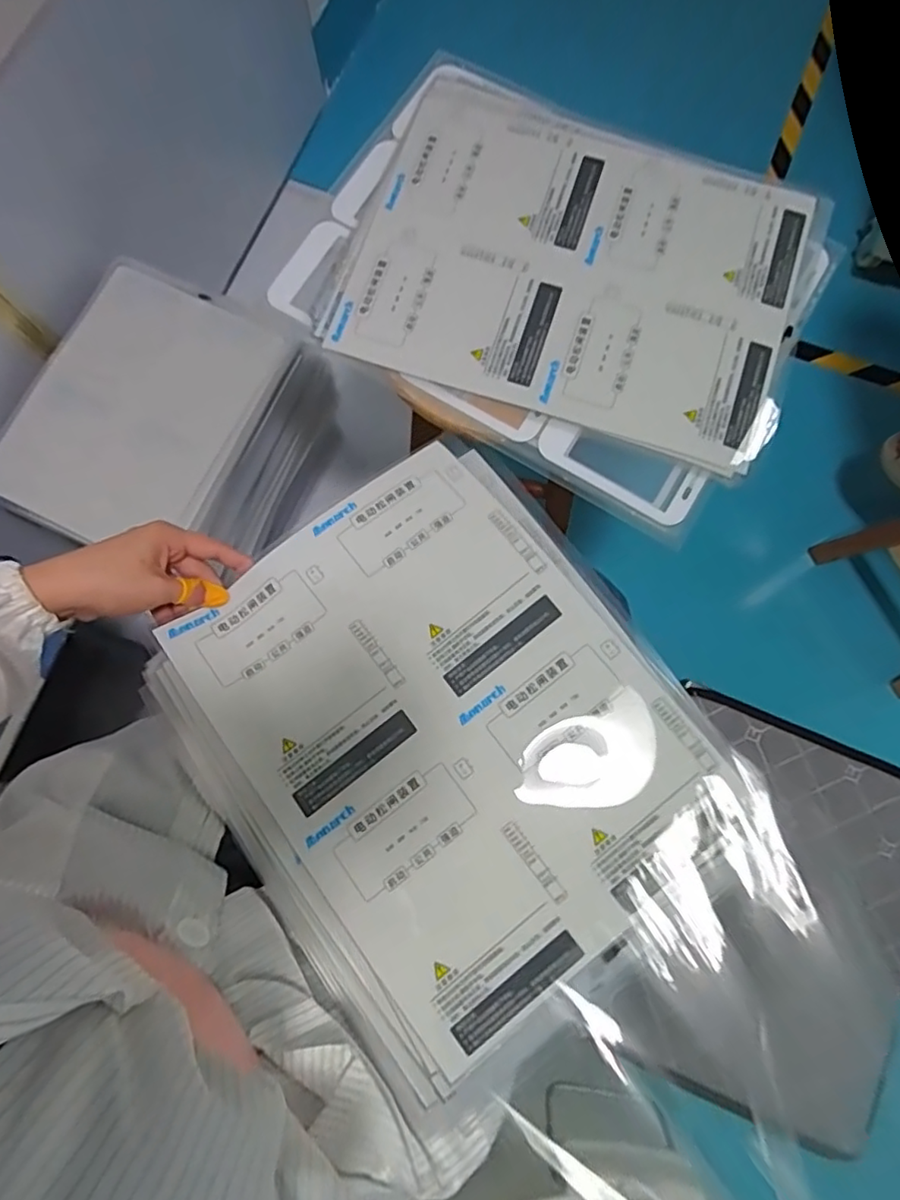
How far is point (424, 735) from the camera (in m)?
0.43
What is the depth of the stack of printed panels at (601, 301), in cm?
53.2
